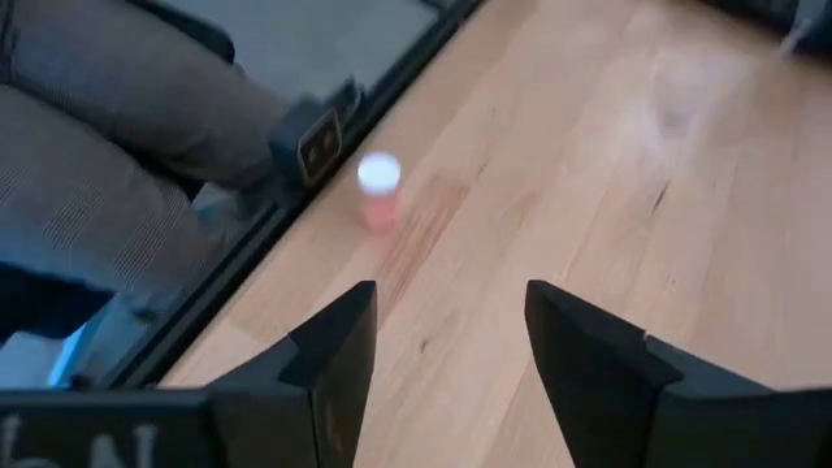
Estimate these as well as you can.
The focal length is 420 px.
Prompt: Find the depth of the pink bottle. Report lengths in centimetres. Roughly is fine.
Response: About 26 cm

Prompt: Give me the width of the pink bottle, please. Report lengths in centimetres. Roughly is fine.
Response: About 2 cm

